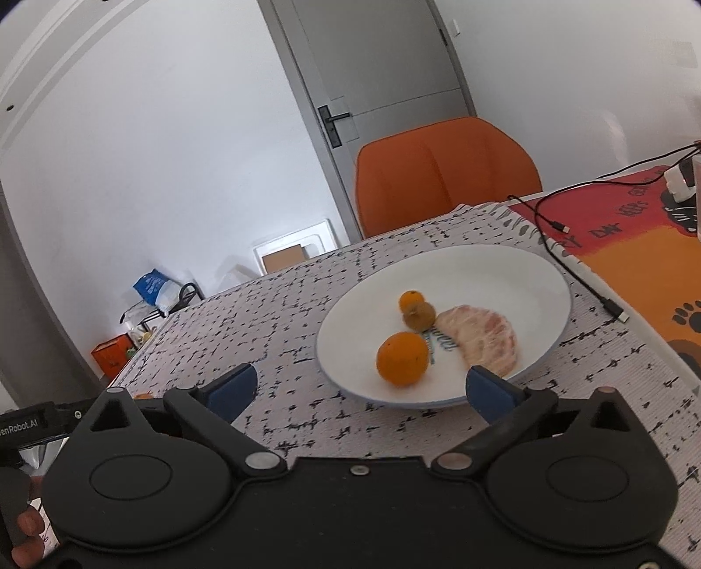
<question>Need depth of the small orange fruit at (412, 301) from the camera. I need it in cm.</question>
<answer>29.8</answer>
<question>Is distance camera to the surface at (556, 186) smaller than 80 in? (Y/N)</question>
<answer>Y</answer>
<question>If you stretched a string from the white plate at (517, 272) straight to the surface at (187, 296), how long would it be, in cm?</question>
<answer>196.7</answer>
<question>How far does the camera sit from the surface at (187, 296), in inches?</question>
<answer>71.8</answer>
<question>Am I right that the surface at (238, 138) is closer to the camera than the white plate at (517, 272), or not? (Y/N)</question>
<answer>N</answer>
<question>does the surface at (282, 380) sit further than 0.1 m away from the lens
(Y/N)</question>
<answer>Y</answer>
